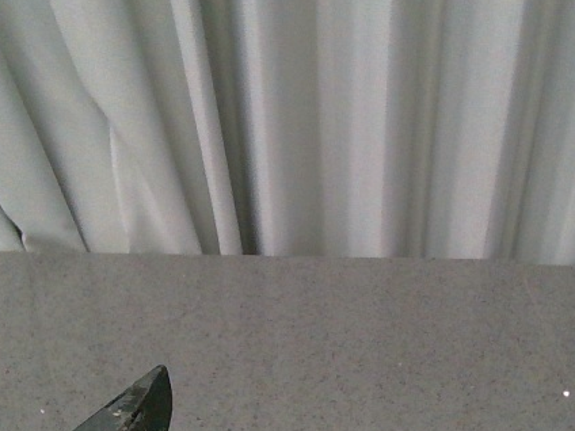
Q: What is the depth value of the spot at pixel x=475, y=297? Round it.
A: 24 in
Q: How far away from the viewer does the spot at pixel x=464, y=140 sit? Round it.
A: 25 in
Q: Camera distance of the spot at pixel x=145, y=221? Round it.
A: 29 in
